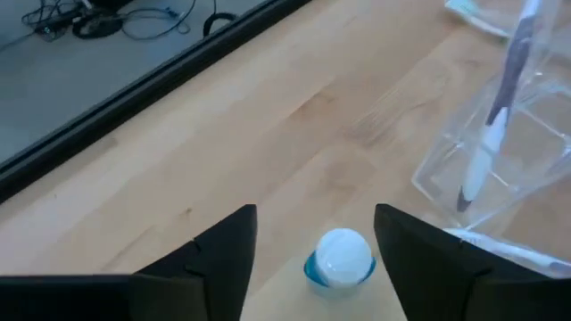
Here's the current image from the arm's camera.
What's the z-distance of the spot at pixel (368, 185) from the camera? (in cm) The camera is 22.9 centimeters from the spot at pixel (368, 185).
Need the camera-distance difference: the spot at pixel (361, 48) minus the spot at pixel (409, 155). (in cm) 6.8 centimeters farther.
How far does the camera sit from the spot at pixel (62, 188)? (in cm) Somewhere near 25.0 centimeters.
The spot at pixel (535, 134) — depth? (in cm) 23.9 centimeters, roughly.
